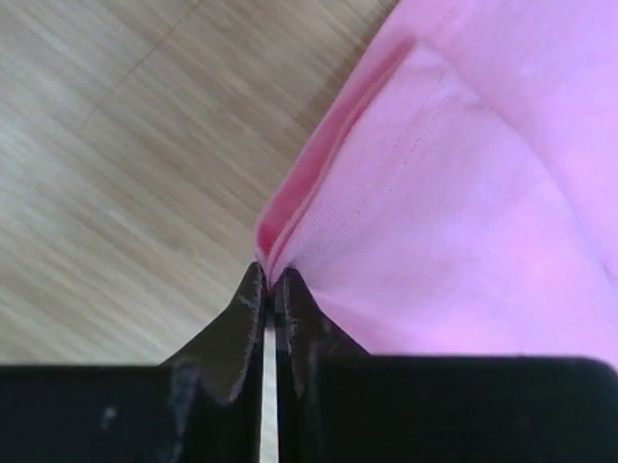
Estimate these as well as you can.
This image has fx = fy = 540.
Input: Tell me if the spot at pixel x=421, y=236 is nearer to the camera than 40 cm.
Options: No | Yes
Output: Yes
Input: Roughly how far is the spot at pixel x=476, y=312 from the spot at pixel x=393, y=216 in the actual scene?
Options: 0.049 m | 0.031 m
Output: 0.049 m
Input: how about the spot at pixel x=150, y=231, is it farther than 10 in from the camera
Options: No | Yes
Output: No
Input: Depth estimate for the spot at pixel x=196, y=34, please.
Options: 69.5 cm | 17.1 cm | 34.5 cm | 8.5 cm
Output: 17.1 cm
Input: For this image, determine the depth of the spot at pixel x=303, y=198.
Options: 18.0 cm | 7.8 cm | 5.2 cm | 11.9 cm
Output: 18.0 cm
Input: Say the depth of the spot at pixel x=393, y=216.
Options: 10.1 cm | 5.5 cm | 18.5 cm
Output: 18.5 cm
